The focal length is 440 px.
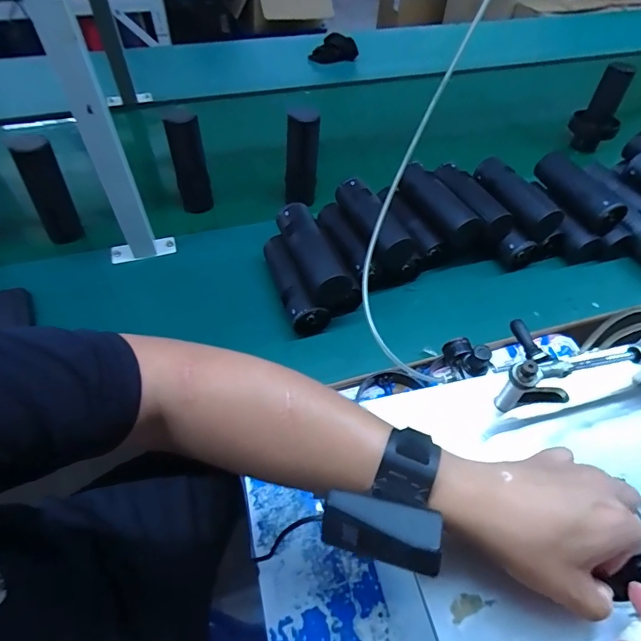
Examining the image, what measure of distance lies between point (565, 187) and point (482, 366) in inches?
17.84

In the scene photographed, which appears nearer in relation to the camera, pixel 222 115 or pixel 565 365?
pixel 565 365

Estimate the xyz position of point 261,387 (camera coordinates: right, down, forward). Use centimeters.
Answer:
(-4.0, 4.6, 30.0)

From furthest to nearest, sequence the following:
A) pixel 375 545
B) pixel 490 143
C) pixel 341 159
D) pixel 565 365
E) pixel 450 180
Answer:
pixel 490 143
pixel 341 159
pixel 450 180
pixel 565 365
pixel 375 545

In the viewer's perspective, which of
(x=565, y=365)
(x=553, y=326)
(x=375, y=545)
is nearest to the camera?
(x=375, y=545)

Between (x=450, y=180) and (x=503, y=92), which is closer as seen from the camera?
(x=450, y=180)

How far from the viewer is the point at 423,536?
0.786 ft

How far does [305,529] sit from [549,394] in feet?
0.95

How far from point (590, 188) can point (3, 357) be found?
805 millimetres

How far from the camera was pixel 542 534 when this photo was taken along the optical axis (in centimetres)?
27.0

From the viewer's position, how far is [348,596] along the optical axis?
443 mm

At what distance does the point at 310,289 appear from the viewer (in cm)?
57.6

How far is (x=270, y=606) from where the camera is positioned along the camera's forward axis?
0.43 metres

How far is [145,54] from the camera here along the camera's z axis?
1106mm

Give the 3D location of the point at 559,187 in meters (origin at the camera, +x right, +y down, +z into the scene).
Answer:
(0.405, -0.226, 0.739)

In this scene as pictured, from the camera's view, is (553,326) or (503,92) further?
(503,92)

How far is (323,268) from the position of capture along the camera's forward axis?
0.57 m

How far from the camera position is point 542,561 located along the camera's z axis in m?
0.27

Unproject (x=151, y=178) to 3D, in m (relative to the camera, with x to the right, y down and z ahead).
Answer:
(-0.316, -0.265, 0.816)

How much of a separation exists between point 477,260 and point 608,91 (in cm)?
55.4

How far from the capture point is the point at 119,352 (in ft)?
0.98

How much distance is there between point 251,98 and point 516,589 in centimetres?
111.1

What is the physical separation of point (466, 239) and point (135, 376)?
0.54 metres
